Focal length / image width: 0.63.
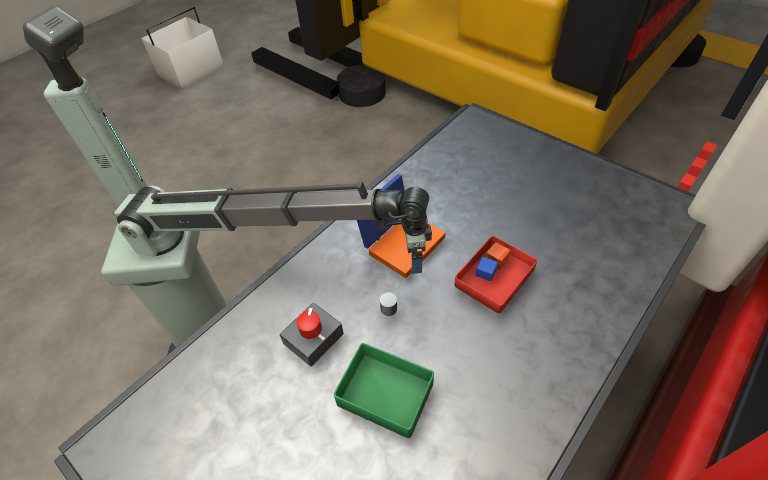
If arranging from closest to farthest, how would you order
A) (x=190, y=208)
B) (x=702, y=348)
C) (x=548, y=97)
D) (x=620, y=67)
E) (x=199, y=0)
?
(x=190, y=208)
(x=702, y=348)
(x=620, y=67)
(x=548, y=97)
(x=199, y=0)

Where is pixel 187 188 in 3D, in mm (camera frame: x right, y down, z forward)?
(-1257, -329, 3158)

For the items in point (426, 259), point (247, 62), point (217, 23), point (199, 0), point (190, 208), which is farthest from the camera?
point (199, 0)

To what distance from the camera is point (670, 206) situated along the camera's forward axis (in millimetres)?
1743

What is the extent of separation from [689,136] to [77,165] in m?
4.11

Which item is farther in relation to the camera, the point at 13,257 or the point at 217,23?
the point at 217,23

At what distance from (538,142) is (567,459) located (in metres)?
1.23

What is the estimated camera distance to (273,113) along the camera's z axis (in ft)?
11.92

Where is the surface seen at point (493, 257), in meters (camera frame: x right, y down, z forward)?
(0.349, 0.056, 1.572)

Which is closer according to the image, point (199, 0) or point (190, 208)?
point (190, 208)

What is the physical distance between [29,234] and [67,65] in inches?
80.85

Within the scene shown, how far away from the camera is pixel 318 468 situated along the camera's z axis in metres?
1.24

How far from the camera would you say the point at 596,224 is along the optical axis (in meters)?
1.71

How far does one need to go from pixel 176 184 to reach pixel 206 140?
449 mm

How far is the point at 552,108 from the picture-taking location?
2.80 m

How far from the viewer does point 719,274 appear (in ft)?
5.80

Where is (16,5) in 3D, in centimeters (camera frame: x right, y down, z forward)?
(-310.9, -198.4, 417.7)

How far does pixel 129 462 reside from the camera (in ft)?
4.15

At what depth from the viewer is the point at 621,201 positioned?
176.9 centimetres

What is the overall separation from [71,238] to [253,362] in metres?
2.13

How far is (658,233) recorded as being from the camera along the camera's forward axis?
1668 mm

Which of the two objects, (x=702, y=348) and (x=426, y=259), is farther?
(x=702, y=348)

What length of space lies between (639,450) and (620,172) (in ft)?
3.44
